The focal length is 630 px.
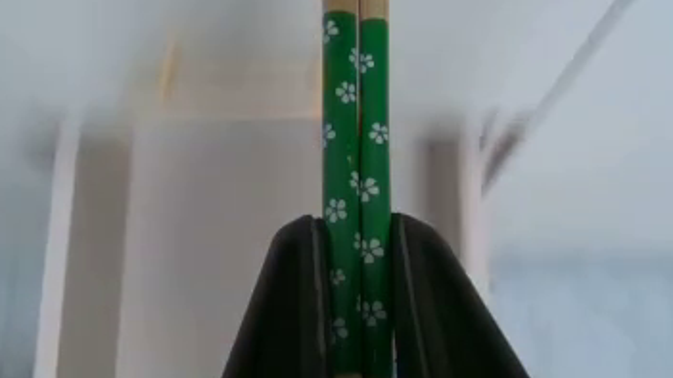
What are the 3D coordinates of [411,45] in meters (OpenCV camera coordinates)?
(0.039, -0.075, 0.340)

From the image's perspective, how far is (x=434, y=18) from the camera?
0.32 metres

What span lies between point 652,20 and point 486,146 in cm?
16.5

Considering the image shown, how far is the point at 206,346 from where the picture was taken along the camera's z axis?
24.22 inches

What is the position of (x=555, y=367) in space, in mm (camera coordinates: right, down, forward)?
(346, 283, 989)

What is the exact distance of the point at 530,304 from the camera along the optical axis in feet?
3.34

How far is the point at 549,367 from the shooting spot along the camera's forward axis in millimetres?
988

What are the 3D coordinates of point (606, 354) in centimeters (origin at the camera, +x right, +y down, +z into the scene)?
(43.0, 26.4, 99.8)

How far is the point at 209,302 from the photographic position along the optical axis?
615 mm

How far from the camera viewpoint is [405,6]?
30.9cm

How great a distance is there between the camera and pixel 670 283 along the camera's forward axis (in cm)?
103.8

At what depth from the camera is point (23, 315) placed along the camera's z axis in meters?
0.98

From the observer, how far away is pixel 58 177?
48.8cm
